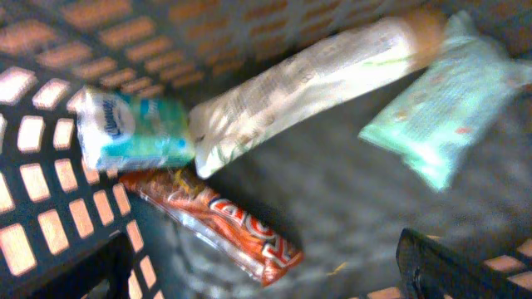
Along the approach direction, how far is the teal packet seen at x=436, y=120 past the fingertips? (in inches) 5.2 inches
Does the hand's line of travel pass the teal packet seen at x=436, y=120 at a distance of 2 inches or less? Answer yes or no. no
